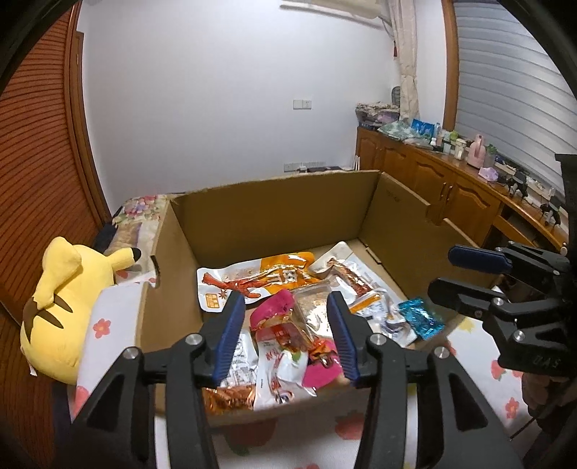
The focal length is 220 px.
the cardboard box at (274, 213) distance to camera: 0.30 m
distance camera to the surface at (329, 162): 2.11 m
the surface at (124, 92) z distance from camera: 1.13 m
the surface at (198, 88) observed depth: 1.37 m
